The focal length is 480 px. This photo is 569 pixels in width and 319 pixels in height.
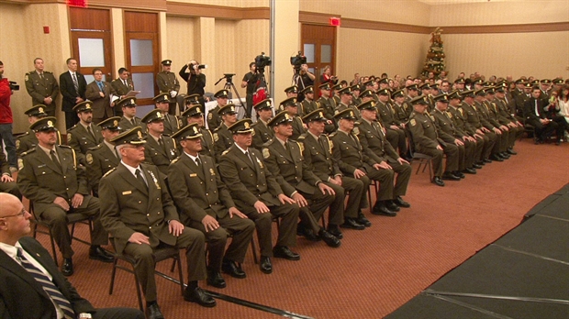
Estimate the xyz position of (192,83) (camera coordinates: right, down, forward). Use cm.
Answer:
(-172, -142, 905)

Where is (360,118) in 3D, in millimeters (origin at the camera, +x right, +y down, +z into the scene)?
(1003, -541, 6414)

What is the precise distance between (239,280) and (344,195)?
1503mm

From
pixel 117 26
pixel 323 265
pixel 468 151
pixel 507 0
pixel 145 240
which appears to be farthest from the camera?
pixel 507 0

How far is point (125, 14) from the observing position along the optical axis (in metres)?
9.14

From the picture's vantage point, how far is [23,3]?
26.2ft

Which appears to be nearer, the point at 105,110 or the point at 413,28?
the point at 105,110

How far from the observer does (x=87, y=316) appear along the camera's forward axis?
7.79 ft

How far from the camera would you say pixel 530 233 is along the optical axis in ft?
10.3

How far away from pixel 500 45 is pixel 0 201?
1723 cm

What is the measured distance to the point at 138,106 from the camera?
989 centimetres

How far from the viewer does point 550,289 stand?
235 centimetres

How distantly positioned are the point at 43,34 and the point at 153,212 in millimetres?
6047

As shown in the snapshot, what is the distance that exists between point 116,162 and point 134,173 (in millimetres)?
1111

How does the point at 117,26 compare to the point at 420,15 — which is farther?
the point at 420,15

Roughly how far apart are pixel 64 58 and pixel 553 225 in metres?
7.66

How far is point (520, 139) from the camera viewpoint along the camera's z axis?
35.4 ft

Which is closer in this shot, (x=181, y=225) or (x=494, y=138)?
(x=181, y=225)

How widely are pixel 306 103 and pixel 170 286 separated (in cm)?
477

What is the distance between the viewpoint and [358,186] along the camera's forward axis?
504cm

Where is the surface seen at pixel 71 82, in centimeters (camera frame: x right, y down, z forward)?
(-350, -126, 794)

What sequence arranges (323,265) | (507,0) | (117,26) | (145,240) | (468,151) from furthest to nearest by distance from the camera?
(507,0) → (117,26) → (468,151) → (323,265) → (145,240)

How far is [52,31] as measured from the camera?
8.02 meters
